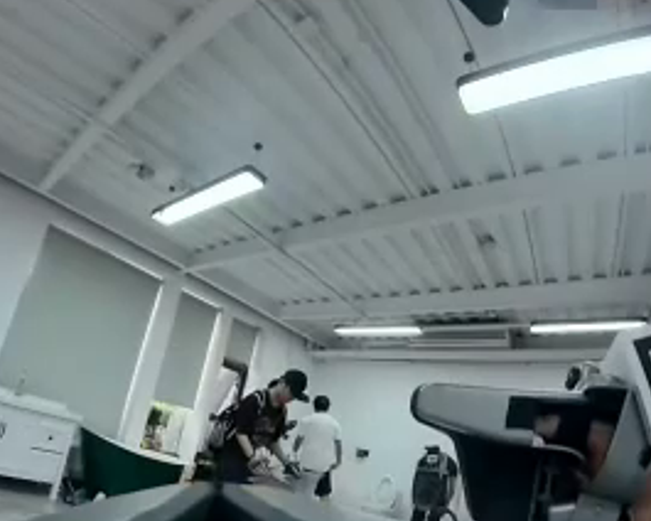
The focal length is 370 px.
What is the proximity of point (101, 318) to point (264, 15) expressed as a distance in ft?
10.862

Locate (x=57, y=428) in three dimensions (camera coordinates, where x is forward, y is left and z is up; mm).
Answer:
(2331, 2176, -1408)

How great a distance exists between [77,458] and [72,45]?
349.0 centimetres

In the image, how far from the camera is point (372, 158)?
263.1 centimetres

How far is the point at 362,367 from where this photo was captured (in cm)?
542.3

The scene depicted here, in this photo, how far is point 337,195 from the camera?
3063 millimetres

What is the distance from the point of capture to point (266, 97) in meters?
2.208

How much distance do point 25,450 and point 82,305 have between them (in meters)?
1.644

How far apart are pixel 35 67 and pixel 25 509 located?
3.255m

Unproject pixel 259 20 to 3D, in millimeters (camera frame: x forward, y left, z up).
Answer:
(1743, 270, 1227)

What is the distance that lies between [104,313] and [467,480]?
161.70 inches

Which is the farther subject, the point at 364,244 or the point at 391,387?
the point at 391,387

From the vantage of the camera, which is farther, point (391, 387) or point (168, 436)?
point (391, 387)

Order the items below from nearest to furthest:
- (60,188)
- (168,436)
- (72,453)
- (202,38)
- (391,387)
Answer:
(202,38) → (72,453) → (60,188) → (168,436) → (391,387)

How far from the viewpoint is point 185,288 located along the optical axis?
4.401 meters

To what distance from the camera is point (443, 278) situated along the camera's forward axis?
4124 millimetres

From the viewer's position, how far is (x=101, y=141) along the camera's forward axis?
2567mm

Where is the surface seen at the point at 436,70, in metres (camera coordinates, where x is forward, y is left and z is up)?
(1.952, -0.615, 0.998)

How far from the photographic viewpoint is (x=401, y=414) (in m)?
4.965

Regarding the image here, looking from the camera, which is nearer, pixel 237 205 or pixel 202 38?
pixel 202 38

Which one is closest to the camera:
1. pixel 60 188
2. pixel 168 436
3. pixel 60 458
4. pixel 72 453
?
pixel 60 458

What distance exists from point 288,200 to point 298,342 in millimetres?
2679

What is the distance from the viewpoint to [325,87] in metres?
2.117
